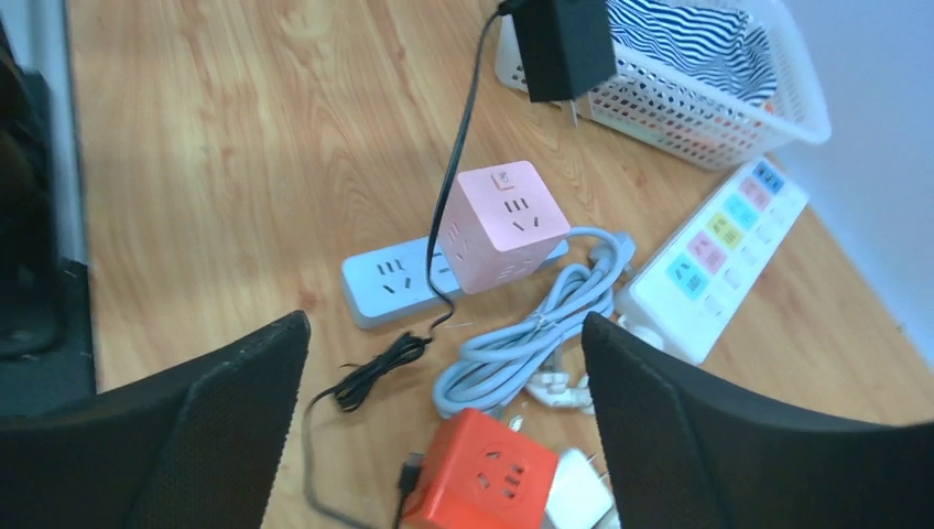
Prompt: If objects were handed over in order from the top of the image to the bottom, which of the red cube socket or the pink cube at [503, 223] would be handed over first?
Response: the pink cube

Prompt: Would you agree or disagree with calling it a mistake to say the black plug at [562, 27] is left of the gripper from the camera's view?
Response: agree

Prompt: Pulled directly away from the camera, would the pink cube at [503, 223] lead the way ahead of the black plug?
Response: yes

